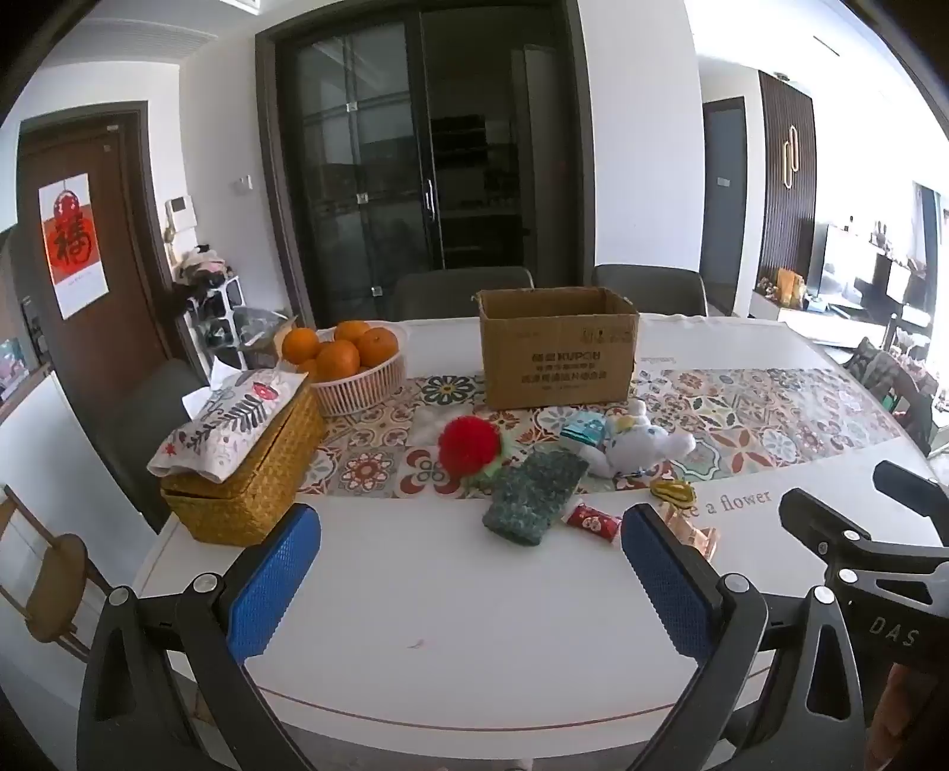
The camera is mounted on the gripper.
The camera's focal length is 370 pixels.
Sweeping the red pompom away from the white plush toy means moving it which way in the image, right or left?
left
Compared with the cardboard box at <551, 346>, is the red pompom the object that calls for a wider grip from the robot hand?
no
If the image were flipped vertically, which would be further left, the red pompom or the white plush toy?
the red pompom
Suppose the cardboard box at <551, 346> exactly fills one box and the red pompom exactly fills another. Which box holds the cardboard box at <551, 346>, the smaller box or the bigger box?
the bigger box
